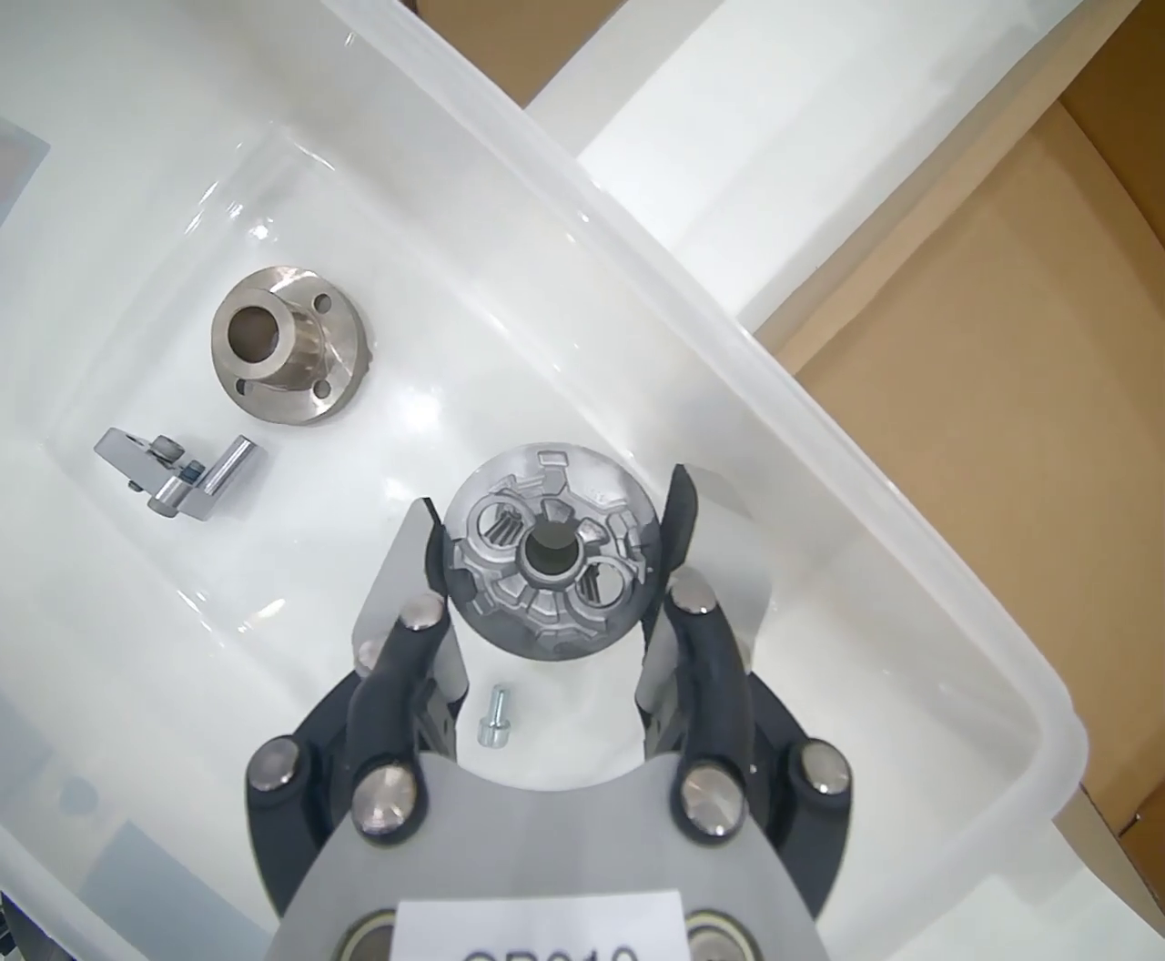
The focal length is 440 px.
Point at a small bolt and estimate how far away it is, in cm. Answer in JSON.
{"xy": [496, 719], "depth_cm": 17.4}
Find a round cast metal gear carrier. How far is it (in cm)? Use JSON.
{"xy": [551, 560], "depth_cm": 10.1}
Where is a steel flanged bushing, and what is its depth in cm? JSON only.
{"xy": [289, 340], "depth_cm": 14.1}
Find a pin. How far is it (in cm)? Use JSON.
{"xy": [177, 474], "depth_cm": 15.1}
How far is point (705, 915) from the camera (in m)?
0.047
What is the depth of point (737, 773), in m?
0.060
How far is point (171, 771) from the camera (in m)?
0.178
